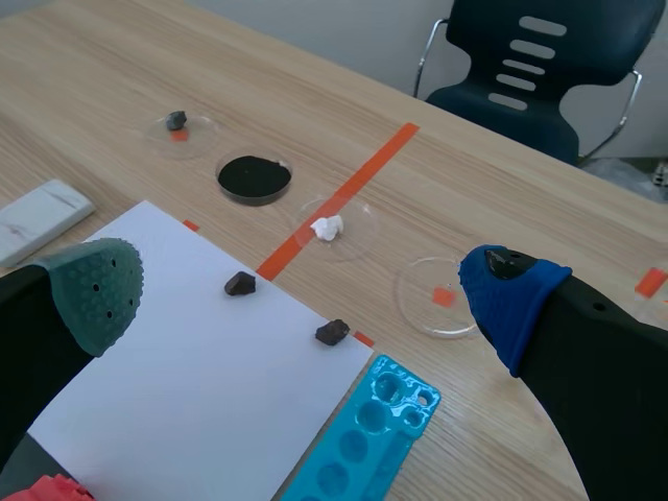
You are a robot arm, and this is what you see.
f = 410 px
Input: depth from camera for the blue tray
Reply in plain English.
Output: 10.4 inches or so.
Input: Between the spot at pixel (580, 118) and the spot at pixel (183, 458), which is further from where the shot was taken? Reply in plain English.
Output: The spot at pixel (580, 118) is more distant.
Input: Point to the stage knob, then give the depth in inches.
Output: I don't see any stage knob in this image.
